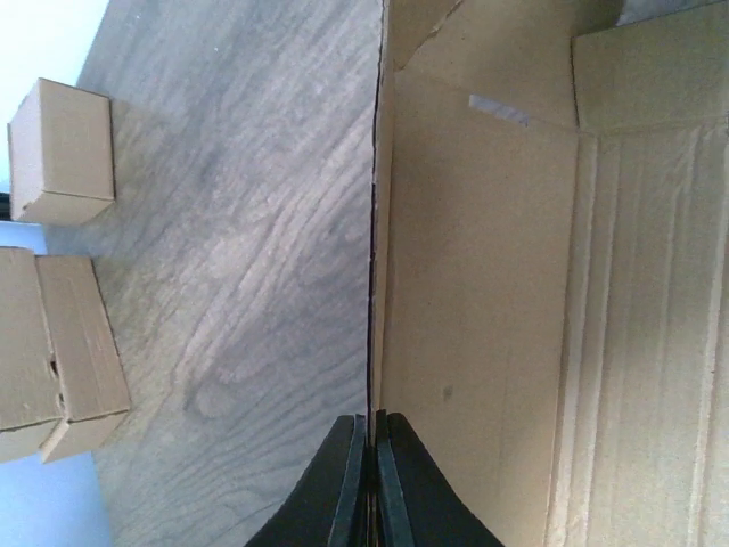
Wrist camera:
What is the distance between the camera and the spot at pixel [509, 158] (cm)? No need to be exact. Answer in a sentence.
Relative to the camera, the spot at pixel [509, 158] sits at a depth of 14 cm.
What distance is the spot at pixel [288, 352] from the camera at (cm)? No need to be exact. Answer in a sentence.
Along the camera's viewing axis, the spot at pixel [288, 352] is 28 cm out.
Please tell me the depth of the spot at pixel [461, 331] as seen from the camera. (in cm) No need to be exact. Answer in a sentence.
The spot at pixel [461, 331] appears at a camera distance of 15 cm.
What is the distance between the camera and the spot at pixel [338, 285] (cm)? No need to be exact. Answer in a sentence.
In camera coordinates, the spot at pixel [338, 285] has a depth of 26 cm.
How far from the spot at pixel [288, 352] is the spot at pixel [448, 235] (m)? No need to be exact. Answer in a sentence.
The distance of the spot at pixel [448, 235] from the spot at pixel [288, 352] is about 0.17 m.
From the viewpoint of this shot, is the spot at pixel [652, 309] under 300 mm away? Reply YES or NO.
YES
